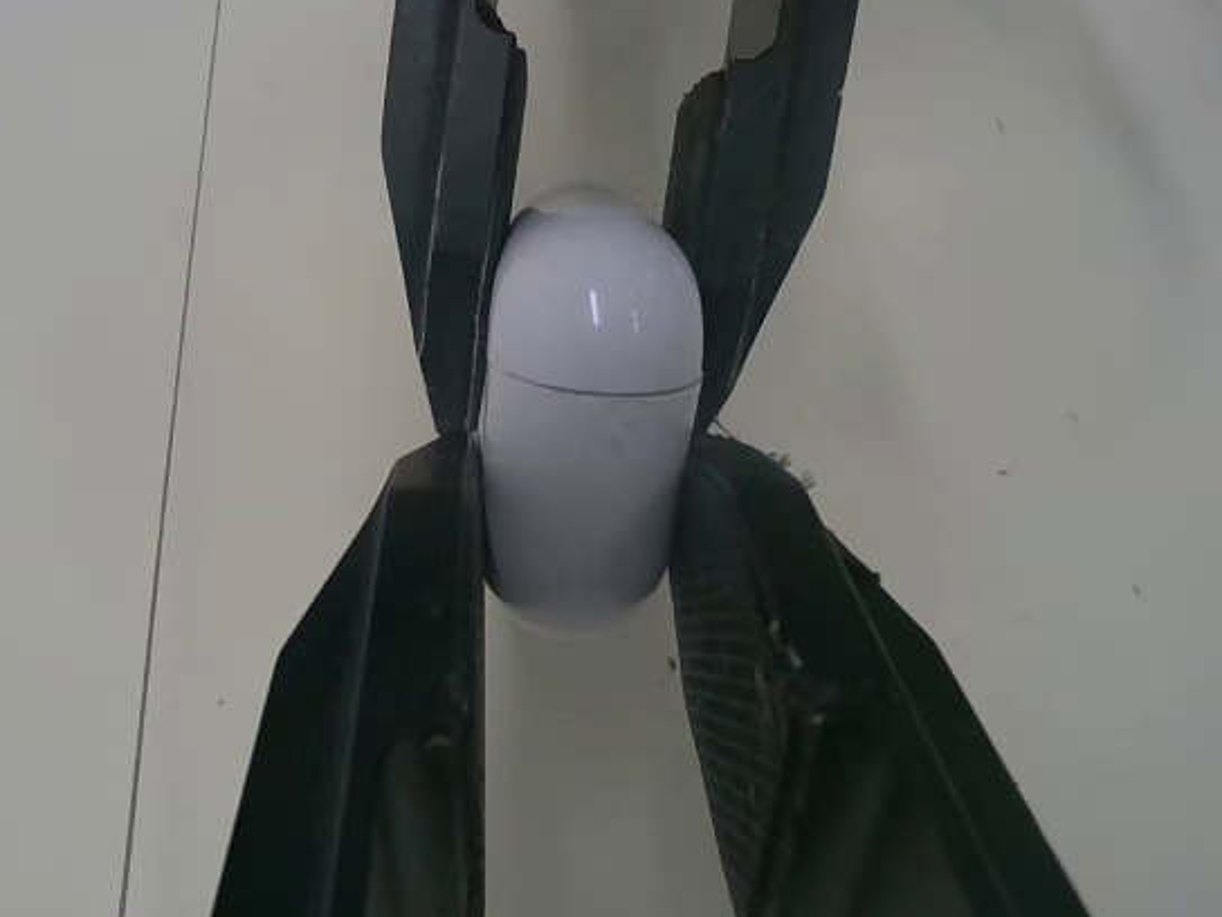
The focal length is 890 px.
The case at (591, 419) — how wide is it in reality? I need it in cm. about 2.0 centimetres
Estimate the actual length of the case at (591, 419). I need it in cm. about 4.1 centimetres
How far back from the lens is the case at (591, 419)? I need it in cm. about 7.9 centimetres
